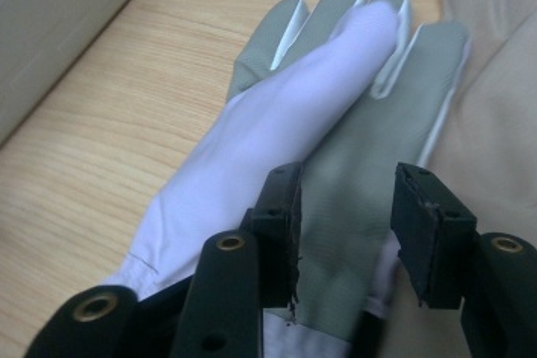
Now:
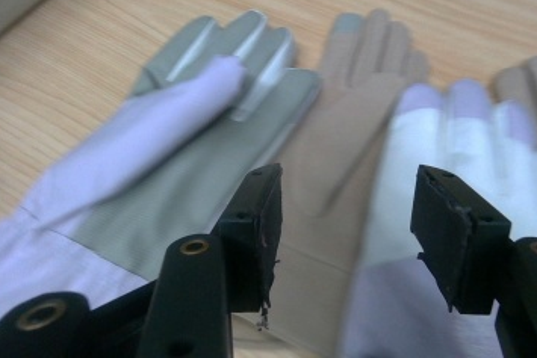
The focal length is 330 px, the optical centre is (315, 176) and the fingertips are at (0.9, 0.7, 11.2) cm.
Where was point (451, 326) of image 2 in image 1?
out of view
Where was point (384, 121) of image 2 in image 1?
out of view
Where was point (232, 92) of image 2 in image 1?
[389, 47]
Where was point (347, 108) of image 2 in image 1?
[518, 56]
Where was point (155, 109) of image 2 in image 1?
[282, 92]
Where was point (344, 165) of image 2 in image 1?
out of view
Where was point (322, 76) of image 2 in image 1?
[467, 27]
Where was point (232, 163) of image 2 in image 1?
[397, 149]
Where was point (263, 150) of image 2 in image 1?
[431, 126]
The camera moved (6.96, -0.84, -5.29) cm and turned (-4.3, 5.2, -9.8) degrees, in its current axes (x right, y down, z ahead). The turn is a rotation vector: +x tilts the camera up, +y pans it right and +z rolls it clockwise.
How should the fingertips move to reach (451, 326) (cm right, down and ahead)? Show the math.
In image 1: out of view, so can't triangulate
Estimated depth: about 13.6 cm
Right of the camera = (x - centre x) * depth / focal length = (451 - 315) * 13.6 / 330 = 5.6 cm
Down from the camera = (y - centre y) * depth / focal length = (326 - 176) * 13.6 / 330 = 6.2 cm
Offset = (right, down, depth) - fingertips = (5.6, 6.2, 13.6) - (0.9, 0.7, 11.2) = (4.7, 5.5, 2.4) cm
Between the fingers? no
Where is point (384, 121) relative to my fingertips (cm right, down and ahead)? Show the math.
In image 1: out of view, so can't triangulate
Estimated depth: about 20.3 cm
Right of the camera = (x - centre x) * depth / focal length = (384 - 315) * 20.3 / 330 = 4.2 cm
Down from the camera = (y - centre y) * depth / focal length = (121 - 176) * 20.3 / 330 = -3.4 cm
Offset = (right, down, depth) - fingertips = (4.2, -3.4, 20.3) - (0.9, 0.7, 11.2) = (3.3, -4.1, 9.1) cm
Between the fingers? no
